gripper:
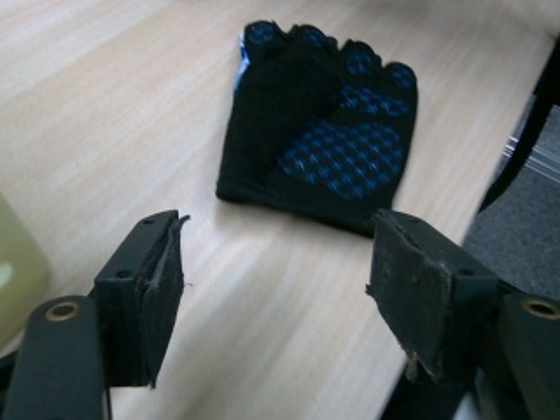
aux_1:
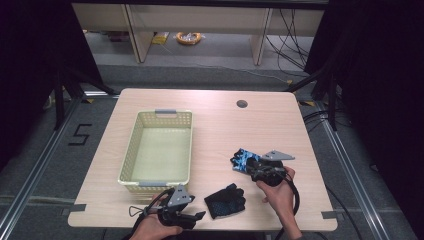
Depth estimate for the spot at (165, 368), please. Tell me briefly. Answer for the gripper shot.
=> Maybe 4.6 inches.
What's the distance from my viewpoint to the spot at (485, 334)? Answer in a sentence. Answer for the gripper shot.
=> I'd say 2.7 inches.
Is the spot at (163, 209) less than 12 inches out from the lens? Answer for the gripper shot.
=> yes
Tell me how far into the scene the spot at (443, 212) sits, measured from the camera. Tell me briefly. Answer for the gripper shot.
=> Around 6.5 inches.
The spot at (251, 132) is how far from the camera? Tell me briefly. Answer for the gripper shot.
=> Approximately 5.9 inches.
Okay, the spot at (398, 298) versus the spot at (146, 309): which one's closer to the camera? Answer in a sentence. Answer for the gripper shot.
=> The nearer one is the spot at (146, 309).
